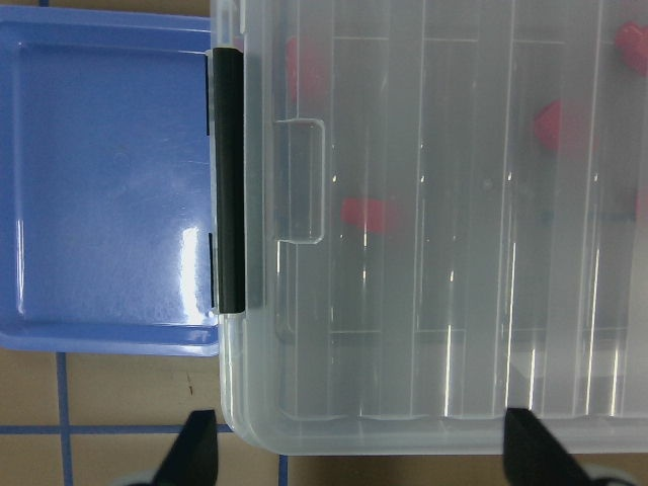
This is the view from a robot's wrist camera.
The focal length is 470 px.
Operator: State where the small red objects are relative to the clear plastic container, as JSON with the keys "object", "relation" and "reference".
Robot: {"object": "small red objects", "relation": "in", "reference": "clear plastic container"}
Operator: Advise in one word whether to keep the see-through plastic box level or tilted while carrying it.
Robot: Level
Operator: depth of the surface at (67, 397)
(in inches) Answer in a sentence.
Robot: I'd say 19.9 inches.
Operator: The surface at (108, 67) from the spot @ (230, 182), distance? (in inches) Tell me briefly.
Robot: Around 10.0 inches.
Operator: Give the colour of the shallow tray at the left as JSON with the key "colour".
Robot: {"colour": "blue"}
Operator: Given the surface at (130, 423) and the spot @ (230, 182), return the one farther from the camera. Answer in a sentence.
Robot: The surface at (130, 423) sits farther back.
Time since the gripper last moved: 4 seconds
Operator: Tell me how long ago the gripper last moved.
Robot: 4 seconds ago
